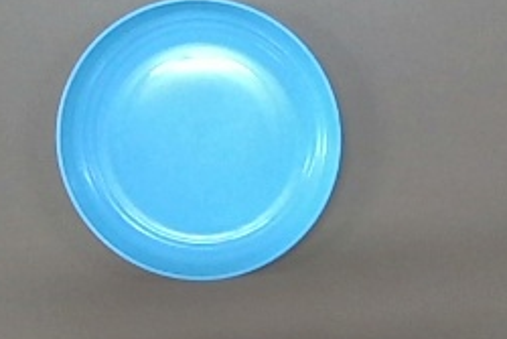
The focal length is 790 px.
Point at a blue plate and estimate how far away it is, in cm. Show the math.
Location: (199, 130)
Edges: (57, 139), (339, 139)
Size in the image = 339 - 57 = 282 px
True size ≈ 19.7 cm
Depth = focal length × true size / size in the image = 790 × 19.7 / 282 = 55.2 cm
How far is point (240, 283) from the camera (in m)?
0.585
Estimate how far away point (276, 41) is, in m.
0.544
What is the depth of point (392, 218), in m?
0.579
